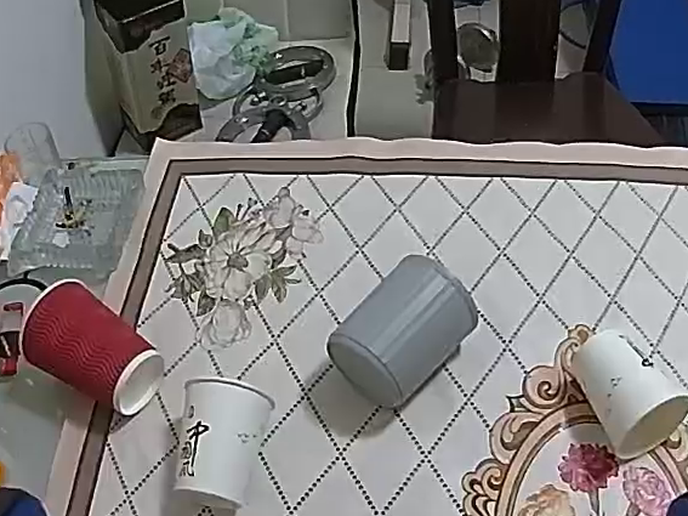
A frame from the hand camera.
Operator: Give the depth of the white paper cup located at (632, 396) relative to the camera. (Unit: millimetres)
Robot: Estimated at 532 mm.
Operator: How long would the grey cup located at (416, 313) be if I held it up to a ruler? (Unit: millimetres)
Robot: Somewhere around 118 mm.
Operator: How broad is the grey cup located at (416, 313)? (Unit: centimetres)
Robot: Close to 8.0 cm.
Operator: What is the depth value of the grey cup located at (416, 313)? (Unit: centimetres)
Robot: Somewhere near 58.0 cm.
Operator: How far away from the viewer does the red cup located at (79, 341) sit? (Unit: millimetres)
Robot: The camera is 591 mm from the red cup located at (79, 341).
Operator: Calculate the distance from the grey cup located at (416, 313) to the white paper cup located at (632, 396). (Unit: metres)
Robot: It's about 0.180 m.
